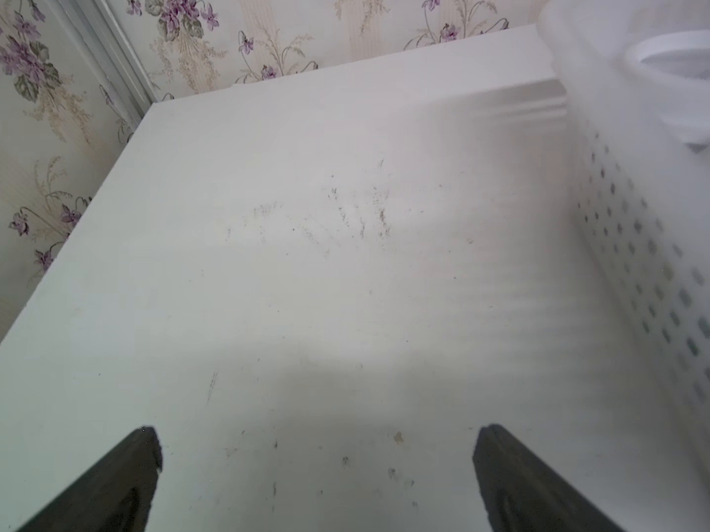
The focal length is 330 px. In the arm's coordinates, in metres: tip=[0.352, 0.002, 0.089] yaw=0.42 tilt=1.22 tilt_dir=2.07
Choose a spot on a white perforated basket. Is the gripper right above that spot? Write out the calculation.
White perforated basket: pixel (698, 266)
Going straight down, the gripper lands at: (355, 491)
Error right in the image ≈ 0.097 m
Error up in the image ≈ 0.024 m
Image right, in the arm's axes = (cos(yaw), sin(yaw)) = (cos(0.42), sin(0.42)) = (0.913, 0.408)
Image up, in the arm's axes = (-sin(yaw), cos(yaw)) = (-0.408, 0.913)
Move = error right × image right + error up × image up = 0.097 × (0.913, 0.408) + 0.024 × (-0.408, 0.913) = (0.079, 0.061) m
Goal = tip + move = (0.352, 0.002) + (0.079, 0.061) = (0.431, 0.063) m
Length of the move = √(0.079² + 0.061²) = 0.100 m
Lined up (within 0.02 m)? 0.100 ≥ 0.02, so no
